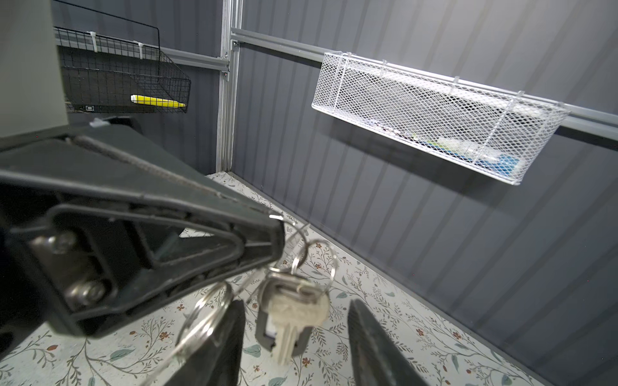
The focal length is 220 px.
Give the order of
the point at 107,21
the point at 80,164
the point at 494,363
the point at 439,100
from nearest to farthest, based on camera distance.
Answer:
the point at 80,164
the point at 439,100
the point at 494,363
the point at 107,21

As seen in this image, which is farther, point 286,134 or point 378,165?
point 286,134

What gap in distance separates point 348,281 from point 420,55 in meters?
0.511

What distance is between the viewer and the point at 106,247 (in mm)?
75

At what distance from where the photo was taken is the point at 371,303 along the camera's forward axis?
1.693ft

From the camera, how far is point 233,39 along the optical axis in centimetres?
71.7

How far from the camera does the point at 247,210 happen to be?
7.3 centimetres

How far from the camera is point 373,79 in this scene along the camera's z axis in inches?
16.79

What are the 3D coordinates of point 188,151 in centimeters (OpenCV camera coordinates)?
(-39.6, -12.4, 78.7)

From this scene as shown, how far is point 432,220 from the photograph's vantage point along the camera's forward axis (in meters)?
0.523

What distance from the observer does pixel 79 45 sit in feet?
1.504

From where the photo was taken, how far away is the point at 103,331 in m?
0.079

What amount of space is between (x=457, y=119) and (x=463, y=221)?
228mm

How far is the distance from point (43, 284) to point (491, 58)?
0.591 metres

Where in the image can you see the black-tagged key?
[287, 310]

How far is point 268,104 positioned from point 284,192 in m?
0.291

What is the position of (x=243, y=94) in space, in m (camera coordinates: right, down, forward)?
(-0.195, -0.317, 0.786)

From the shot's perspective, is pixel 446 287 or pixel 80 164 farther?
pixel 446 287
